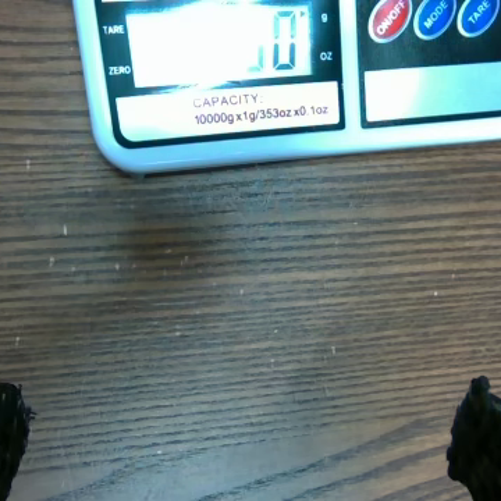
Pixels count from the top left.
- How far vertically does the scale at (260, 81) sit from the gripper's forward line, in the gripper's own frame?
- Up 5.9 centimeters
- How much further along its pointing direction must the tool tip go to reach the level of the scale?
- About 6.9 centimeters
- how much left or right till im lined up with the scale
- Right 0.4 centimeters
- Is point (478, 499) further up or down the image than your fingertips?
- Down
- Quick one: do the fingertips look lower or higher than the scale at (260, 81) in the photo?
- Lower
